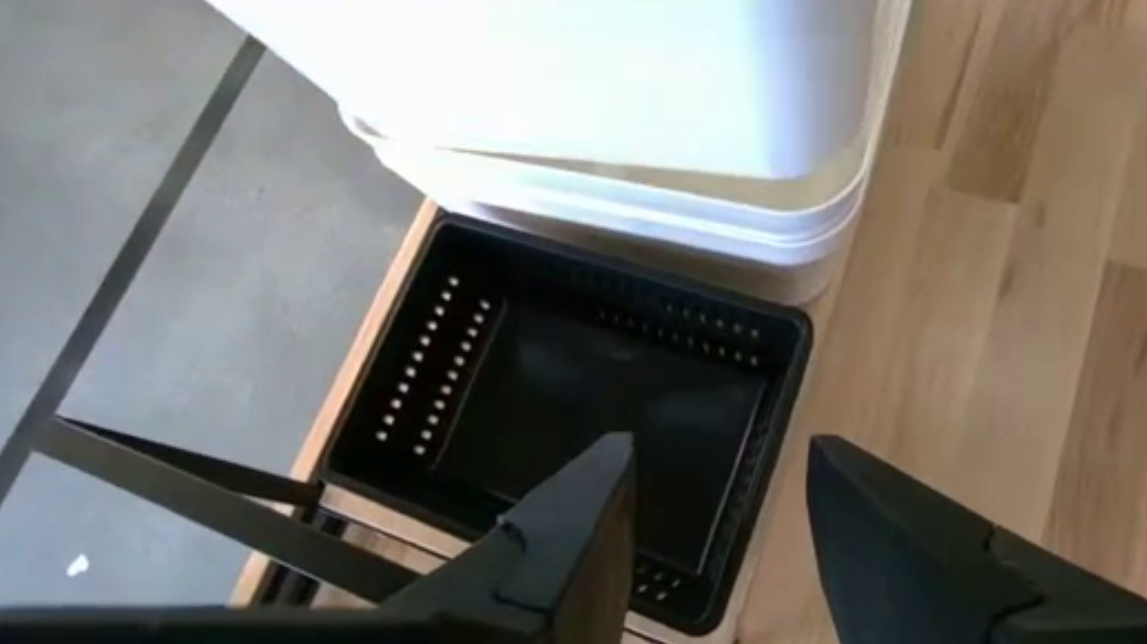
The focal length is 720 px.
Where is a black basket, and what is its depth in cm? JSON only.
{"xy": [548, 348], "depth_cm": 33.1}
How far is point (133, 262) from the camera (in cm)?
155.6
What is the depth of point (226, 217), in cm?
154.8
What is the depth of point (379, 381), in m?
0.279
